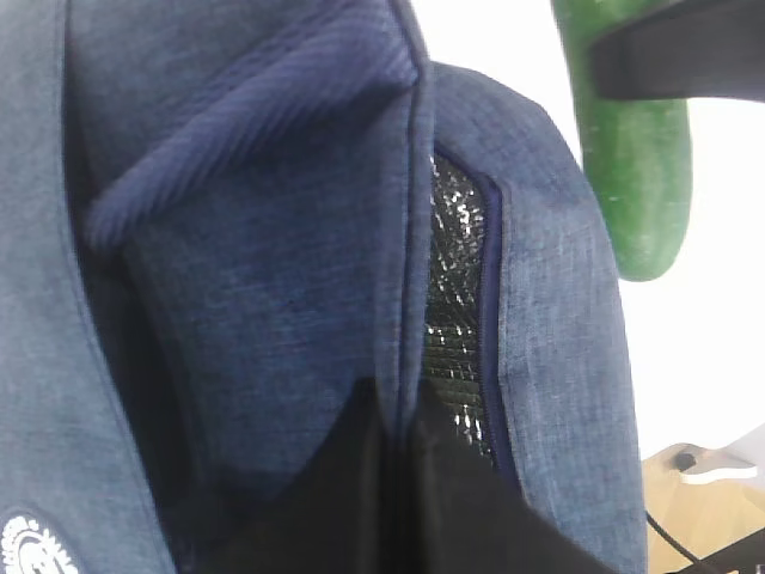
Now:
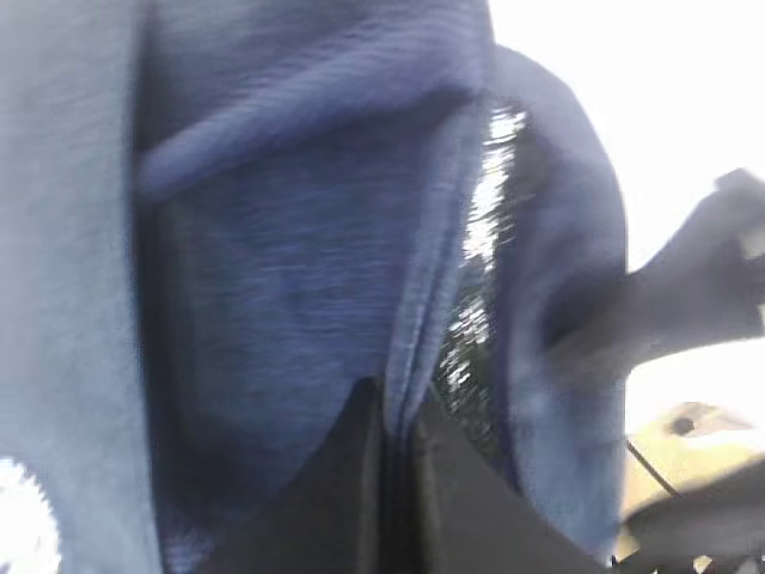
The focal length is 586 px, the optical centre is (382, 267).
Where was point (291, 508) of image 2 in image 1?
on the gripper
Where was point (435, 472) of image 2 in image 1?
on the gripper
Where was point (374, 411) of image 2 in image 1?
on the gripper
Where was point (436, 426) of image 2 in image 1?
on the gripper
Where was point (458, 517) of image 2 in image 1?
on the gripper
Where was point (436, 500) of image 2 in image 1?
on the gripper
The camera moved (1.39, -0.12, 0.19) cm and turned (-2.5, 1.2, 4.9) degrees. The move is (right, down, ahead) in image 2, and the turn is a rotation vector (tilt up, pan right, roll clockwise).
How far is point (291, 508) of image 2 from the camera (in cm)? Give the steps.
In image 1: it moves with the camera, so can't triangulate
Estimated depth ≈ 7.3 cm
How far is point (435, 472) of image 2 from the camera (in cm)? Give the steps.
In image 1: it moves with the camera, so can't triangulate
Estimated depth ≈ 8.3 cm
